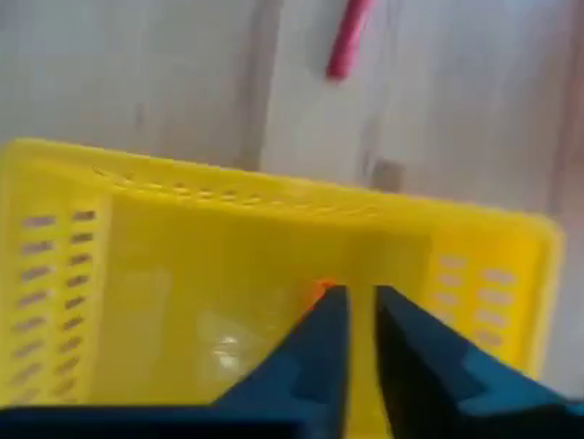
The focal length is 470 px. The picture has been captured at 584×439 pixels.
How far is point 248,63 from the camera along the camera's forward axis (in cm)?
17.3

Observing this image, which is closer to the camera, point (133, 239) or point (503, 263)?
point (503, 263)

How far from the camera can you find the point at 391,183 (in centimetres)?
18.4

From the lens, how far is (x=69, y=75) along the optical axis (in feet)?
0.541

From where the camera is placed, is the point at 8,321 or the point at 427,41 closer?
the point at 8,321

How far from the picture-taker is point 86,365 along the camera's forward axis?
16.9 cm

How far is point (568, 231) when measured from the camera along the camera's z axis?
19.7cm

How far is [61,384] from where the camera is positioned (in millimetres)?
156

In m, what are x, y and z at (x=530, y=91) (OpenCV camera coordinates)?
(0.100, -0.053, 0.189)

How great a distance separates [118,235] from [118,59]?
0.061 metres

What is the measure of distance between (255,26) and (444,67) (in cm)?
7.5

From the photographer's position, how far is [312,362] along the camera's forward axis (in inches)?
2.65

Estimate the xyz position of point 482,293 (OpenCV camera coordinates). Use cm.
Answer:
(6.6, 2.6, 15.9)

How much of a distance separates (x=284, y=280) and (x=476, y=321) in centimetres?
7.1

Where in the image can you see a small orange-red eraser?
(321, 290)

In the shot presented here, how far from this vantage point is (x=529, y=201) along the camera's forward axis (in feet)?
0.633

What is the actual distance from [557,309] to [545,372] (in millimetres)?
28

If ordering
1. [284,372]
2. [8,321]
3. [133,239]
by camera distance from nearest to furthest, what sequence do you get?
[284,372], [8,321], [133,239]
